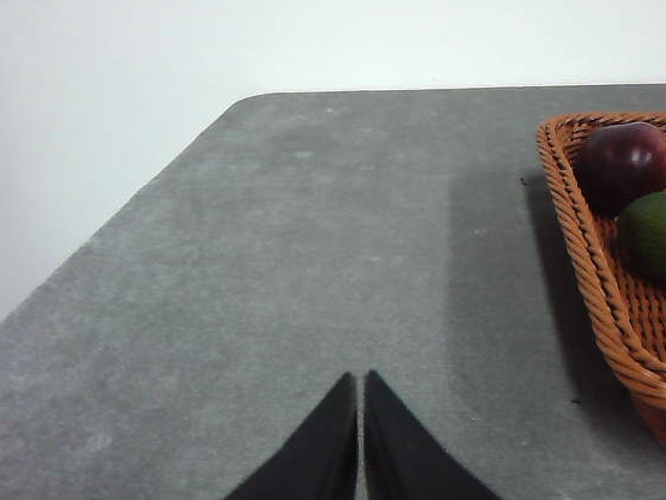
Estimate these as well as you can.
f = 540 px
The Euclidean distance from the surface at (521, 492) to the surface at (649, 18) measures 61.7 centimeters.
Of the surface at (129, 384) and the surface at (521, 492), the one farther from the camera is the surface at (129, 384).
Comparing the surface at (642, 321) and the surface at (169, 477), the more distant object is the surface at (642, 321).
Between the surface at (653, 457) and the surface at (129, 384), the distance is 25.3 centimeters.
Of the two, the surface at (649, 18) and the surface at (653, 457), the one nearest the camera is the surface at (653, 457).
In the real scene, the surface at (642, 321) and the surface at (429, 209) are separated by 18.7 centimeters, point to point.
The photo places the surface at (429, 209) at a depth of 43.0 centimeters.
